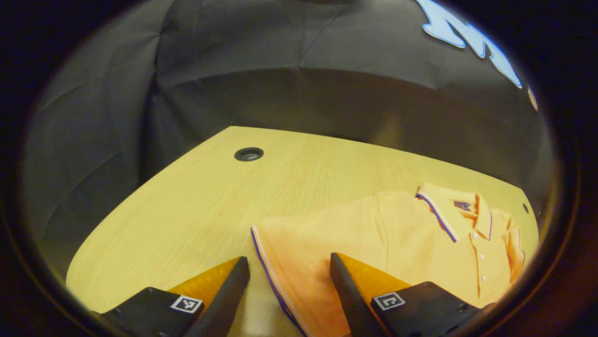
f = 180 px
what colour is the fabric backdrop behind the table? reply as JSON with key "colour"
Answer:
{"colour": "dark grey"}
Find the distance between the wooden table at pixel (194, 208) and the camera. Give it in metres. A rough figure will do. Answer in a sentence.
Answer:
The image puts the wooden table at pixel (194, 208) at a depth of 0.20 m.
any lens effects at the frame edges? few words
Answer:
Fisheye distortion with dark, vignetted corners.
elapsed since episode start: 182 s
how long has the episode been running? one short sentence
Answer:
The episode has been running for 182 s.
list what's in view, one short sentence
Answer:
A polo shirt on a wooden table, two gripper fingers with square markers, a round black grommet, dark fabric and part of a lit sign.
